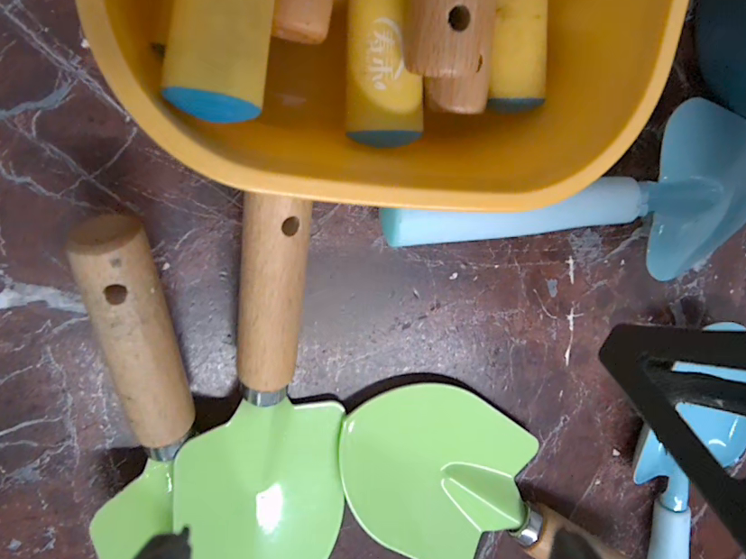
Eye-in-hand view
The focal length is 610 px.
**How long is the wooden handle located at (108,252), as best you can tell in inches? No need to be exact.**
3 inches, roughly.

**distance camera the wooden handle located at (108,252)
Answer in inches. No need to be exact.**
7 inches or so.

